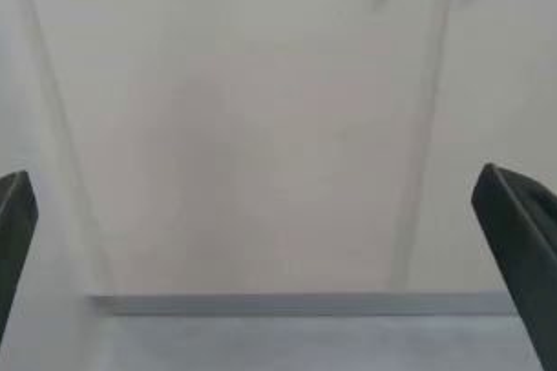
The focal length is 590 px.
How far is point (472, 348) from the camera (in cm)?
86.9
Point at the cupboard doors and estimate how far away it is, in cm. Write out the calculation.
Location: (234, 81)
Edge pixels: (57, 86), (431, 86)
Size in the image = 431 - 57 = 374 px
True size: about 40.0 cm
Depth = focal length * true size / size in the image = 590 * 40.0 / 374 = 63.1 cm
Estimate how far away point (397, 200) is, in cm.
71.8
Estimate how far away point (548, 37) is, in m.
0.58
